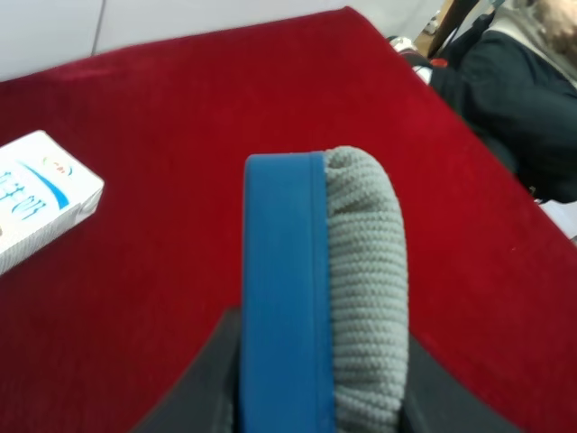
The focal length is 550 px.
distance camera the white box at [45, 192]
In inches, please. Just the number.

14.9

